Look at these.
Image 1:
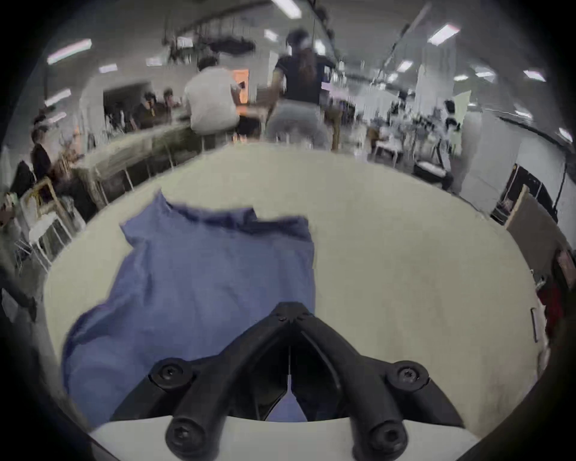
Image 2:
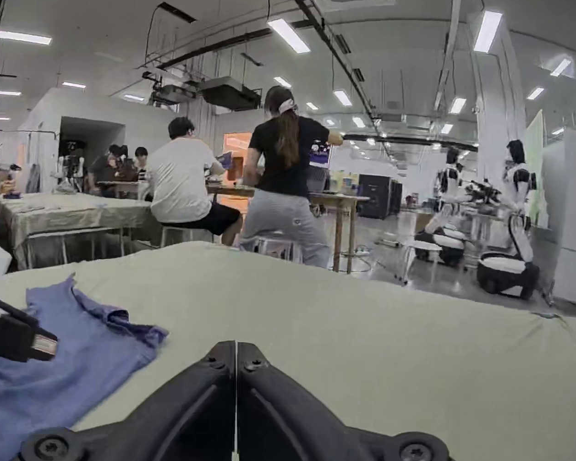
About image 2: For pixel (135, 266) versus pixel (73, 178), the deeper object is pixel (73, 178).
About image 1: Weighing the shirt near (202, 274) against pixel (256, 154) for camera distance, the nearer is the shirt near (202, 274).
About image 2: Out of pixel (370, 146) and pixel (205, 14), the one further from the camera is pixel (370, 146).
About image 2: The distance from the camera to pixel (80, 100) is 4581 mm.
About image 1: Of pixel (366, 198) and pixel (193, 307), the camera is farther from pixel (366, 198).
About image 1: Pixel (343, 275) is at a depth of 240 mm.
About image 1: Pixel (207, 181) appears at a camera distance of 439 mm.
